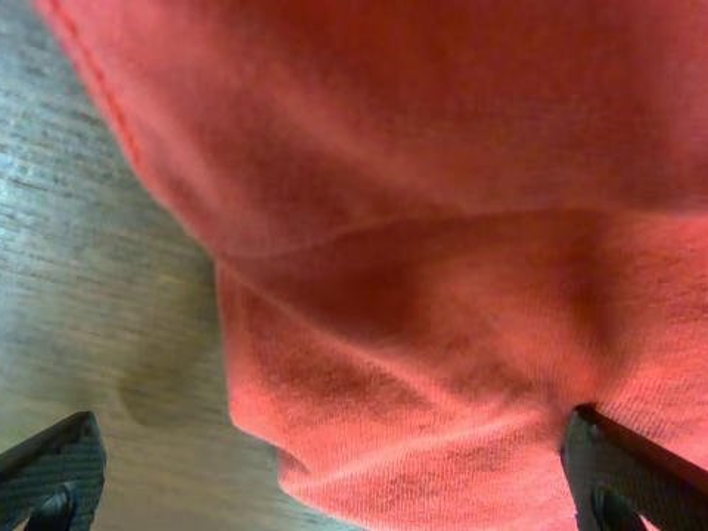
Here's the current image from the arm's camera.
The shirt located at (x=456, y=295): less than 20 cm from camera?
yes
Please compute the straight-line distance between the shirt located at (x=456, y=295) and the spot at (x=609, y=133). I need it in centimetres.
It comes to 3 cm.
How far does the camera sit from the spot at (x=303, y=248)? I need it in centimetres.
About 8 cm from the camera.
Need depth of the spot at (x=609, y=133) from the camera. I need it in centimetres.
I'd estimate 6 cm.
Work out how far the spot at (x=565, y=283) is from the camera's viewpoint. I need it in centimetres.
Estimated at 8 cm.
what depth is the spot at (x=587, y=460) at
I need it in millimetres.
It's roughly 89 mm from the lens.
